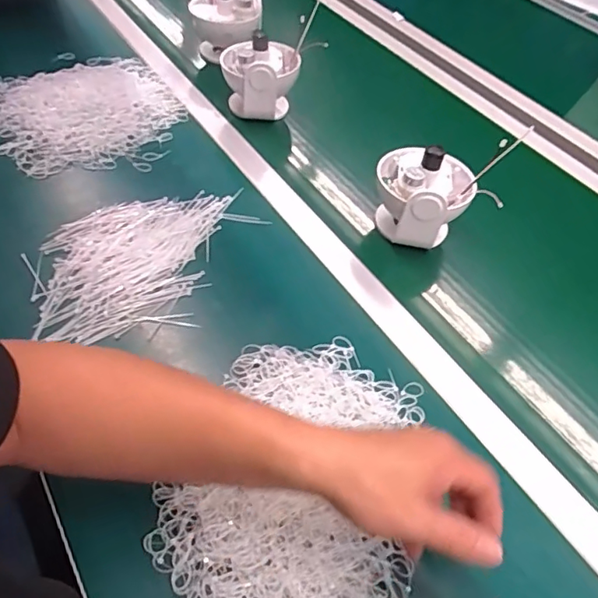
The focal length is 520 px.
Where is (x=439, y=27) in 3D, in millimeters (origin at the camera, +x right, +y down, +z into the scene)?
(512, -988, 1897)

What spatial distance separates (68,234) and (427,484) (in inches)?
19.00

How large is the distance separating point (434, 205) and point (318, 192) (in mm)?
344

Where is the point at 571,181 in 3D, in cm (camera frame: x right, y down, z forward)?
(39.6, -17.2, 75.7)

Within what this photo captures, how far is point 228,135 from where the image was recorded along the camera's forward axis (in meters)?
0.845

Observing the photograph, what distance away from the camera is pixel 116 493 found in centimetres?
41.4

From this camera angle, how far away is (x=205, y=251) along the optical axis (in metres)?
0.604

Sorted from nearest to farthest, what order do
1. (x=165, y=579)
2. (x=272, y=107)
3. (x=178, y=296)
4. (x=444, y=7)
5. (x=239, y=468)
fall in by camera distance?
1. (x=239, y=468)
2. (x=165, y=579)
3. (x=178, y=296)
4. (x=272, y=107)
5. (x=444, y=7)

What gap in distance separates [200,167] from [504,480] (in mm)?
526

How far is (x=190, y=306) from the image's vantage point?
55.5 centimetres

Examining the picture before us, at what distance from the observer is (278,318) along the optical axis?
546 mm

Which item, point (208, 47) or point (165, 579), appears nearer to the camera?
point (165, 579)

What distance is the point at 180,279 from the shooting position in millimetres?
573

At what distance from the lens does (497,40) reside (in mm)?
1880

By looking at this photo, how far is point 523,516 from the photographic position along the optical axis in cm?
45.1

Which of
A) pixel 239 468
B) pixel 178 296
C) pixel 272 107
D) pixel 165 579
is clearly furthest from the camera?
pixel 272 107

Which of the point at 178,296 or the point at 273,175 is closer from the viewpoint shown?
the point at 178,296

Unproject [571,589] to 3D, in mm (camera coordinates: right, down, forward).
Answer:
(219, 233, 418)

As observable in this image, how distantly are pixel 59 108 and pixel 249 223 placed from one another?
338 millimetres

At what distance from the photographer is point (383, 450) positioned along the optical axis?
1.032ft

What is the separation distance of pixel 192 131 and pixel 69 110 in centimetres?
17.1

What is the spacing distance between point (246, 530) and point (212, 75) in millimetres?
724

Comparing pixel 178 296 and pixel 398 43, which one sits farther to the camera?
pixel 398 43
